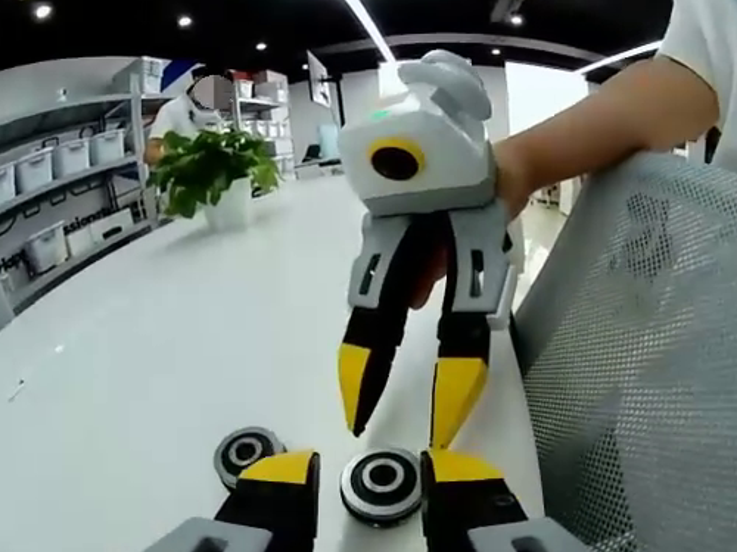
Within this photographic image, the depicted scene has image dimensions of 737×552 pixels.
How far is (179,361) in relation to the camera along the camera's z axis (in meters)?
0.250

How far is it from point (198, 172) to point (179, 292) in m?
0.402

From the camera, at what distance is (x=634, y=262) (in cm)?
15.6

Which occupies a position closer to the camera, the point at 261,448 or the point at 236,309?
the point at 261,448

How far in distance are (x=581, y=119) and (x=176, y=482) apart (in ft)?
1.278

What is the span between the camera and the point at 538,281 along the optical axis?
254 mm

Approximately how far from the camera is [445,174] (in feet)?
0.464

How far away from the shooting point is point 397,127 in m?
0.127

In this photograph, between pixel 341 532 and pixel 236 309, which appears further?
pixel 236 309

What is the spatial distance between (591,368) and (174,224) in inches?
53.49

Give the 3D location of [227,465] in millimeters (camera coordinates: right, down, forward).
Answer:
(-76, 97, 130)

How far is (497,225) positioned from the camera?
151 millimetres

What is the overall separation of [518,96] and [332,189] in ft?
17.422

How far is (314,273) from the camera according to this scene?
16.22 inches

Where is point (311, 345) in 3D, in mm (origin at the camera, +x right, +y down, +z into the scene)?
(-49, 59, 262)

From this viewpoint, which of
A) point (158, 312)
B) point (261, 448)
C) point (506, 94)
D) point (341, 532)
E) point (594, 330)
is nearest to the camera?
point (341, 532)

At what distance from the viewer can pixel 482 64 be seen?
4589mm

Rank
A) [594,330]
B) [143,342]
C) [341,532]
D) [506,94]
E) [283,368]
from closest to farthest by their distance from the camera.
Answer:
[341,532] < [594,330] < [283,368] < [143,342] < [506,94]

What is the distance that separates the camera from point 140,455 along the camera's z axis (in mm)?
147

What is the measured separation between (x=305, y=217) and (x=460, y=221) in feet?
2.160

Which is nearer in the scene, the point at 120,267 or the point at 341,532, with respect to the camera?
the point at 341,532

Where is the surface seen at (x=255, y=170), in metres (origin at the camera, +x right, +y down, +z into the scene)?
(-0.275, -0.264, 0.700)

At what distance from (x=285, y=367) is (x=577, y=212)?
279 millimetres
